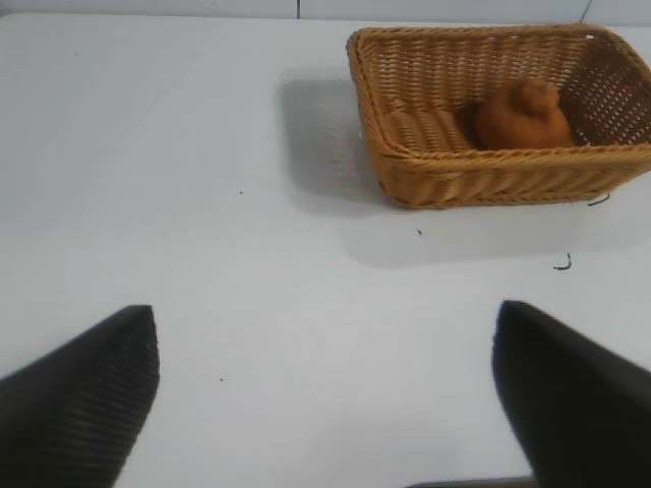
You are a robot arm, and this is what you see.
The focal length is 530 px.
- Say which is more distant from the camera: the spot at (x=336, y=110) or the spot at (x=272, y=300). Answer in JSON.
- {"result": "spot at (x=336, y=110)"}
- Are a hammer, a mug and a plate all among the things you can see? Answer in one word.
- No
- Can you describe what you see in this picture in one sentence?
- A brown woven basket with a rounded orange-brown object inside sits on a white surface with a few small dark marks, and two dark gripper fingers show at the lower edges.
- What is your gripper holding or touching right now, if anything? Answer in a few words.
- Nothing, it's empty
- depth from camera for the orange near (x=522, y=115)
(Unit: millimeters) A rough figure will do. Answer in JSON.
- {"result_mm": 480}
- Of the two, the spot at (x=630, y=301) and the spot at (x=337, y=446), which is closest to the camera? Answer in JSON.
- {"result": "spot at (x=337, y=446)"}
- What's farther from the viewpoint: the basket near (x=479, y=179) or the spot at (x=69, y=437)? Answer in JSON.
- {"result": "basket near (x=479, y=179)"}
